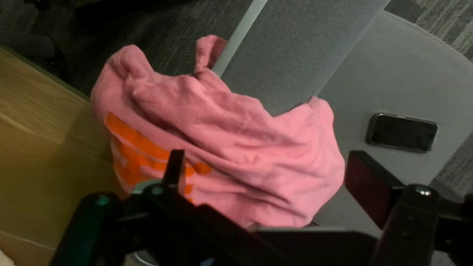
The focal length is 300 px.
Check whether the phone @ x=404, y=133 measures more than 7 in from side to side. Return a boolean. False
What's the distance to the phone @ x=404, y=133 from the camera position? 28.2 in
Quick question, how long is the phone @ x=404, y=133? 6.2 in
